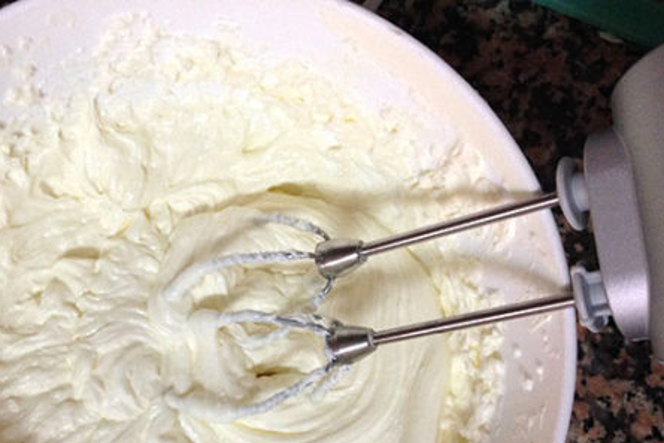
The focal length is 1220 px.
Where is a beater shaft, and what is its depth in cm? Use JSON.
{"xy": [370, 340], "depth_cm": 40.2}
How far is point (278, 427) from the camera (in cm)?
46.2
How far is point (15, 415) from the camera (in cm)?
46.2
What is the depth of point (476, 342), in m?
0.439
